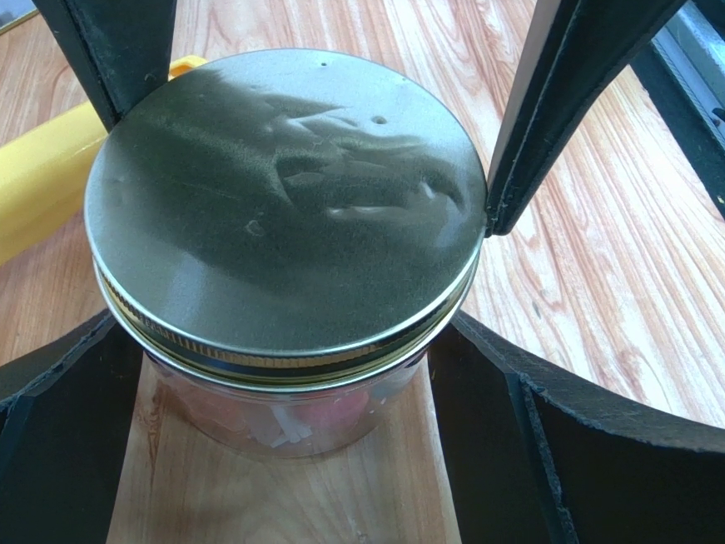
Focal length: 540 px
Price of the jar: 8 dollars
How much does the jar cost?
8 dollars
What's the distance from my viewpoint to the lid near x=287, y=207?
4.0 in
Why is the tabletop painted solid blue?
The tabletop isn't blue; it has a light brown wood-grain look.
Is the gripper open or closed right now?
Open, around the jar
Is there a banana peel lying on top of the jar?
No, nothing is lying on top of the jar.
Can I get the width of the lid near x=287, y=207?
3.0 in
